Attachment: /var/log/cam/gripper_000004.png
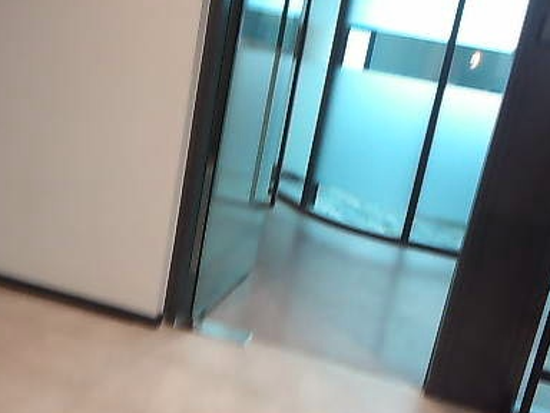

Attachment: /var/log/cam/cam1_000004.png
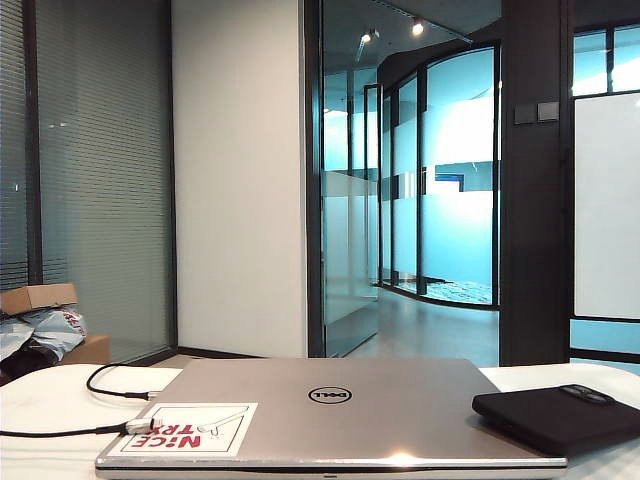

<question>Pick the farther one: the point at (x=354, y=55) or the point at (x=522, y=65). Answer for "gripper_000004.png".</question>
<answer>point at (x=354, y=55)</answer>
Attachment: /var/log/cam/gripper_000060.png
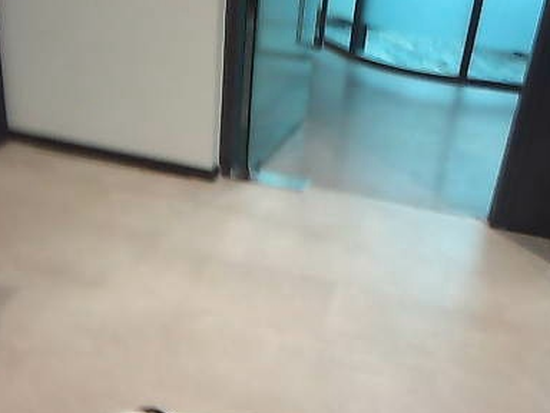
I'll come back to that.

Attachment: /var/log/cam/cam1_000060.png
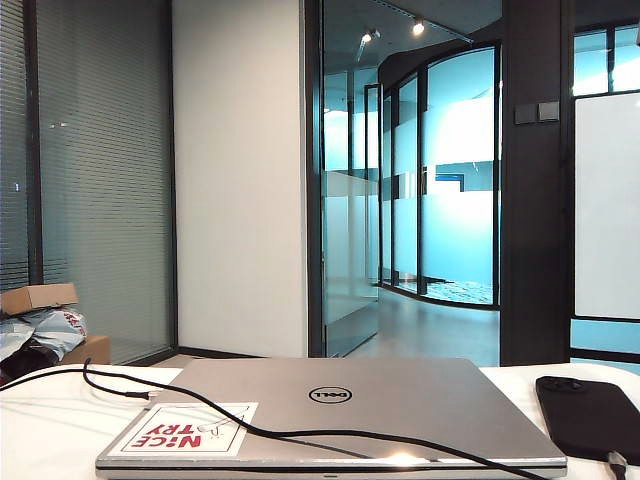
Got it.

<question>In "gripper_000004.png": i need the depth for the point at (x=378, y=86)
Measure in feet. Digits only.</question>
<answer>13.5</answer>
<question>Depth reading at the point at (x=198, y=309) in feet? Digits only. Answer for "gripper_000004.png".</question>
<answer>8.9</answer>
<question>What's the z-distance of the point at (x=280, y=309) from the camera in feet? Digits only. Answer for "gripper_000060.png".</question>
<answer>6.0</answer>
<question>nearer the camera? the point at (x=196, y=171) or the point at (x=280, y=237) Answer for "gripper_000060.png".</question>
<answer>point at (x=280, y=237)</answer>
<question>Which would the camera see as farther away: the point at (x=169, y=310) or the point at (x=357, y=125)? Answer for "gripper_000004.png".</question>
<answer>point at (x=357, y=125)</answer>
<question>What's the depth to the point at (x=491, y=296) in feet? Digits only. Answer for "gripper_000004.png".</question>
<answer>7.6</answer>
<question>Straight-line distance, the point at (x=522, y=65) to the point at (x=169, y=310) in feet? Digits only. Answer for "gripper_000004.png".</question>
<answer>5.2</answer>
